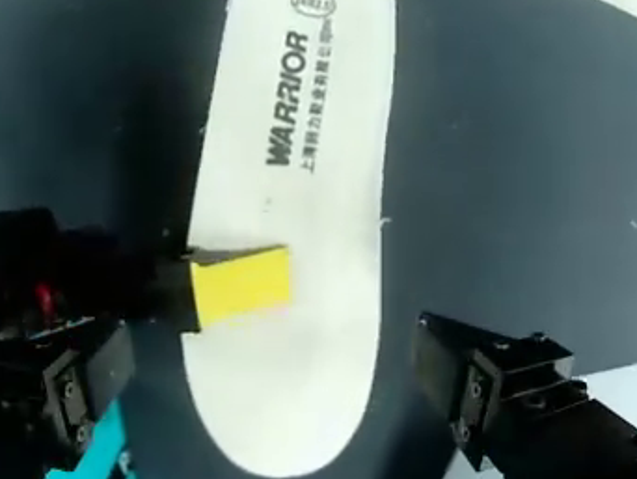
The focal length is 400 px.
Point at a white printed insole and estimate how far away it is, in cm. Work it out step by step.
Pixel: (289, 174)
Endpoints: (194, 200), (380, 211)
Size in the image = √((380 − 194)² + (211 − 200)²) = 186 px
Actual size ≈ 7.1 cm
Distance from the camera = focal length × actual size / size in the image = 400 × 7.1 / 186 = 15.3 cm
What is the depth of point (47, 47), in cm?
30.9
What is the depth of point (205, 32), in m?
0.290
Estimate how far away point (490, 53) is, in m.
0.265
